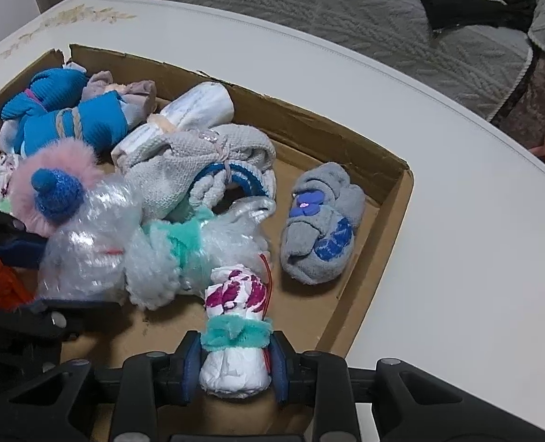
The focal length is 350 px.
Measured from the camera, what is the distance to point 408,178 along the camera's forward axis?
192 millimetres

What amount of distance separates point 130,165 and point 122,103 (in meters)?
0.068

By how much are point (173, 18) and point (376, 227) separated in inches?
15.46

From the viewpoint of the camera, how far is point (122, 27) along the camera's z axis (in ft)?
1.246

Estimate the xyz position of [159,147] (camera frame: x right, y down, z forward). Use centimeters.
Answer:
(-5.7, -3.9, 17.0)

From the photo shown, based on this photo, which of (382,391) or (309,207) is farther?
(309,207)

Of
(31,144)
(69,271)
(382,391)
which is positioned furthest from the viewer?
(31,144)

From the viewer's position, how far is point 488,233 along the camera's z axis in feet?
0.852

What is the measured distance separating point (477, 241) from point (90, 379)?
0.285 m

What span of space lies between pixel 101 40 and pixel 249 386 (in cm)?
44.0

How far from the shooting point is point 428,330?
20.9 centimetres

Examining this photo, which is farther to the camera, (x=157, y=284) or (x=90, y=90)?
(x=90, y=90)

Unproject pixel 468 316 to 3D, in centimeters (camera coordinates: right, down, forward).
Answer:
(14.5, 6.5, 21.8)

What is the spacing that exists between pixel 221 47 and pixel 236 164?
246 mm

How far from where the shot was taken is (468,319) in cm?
21.6

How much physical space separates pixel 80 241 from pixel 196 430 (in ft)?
0.344

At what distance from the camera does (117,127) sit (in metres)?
0.204

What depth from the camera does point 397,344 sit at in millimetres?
201

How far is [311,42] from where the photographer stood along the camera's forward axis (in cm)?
38.3

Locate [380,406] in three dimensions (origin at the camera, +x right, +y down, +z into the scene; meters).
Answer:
(0.029, 0.047, 0.077)

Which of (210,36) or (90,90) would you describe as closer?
(90,90)

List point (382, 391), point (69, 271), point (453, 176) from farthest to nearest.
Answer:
point (453, 176)
point (69, 271)
point (382, 391)

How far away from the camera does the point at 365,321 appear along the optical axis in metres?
0.206
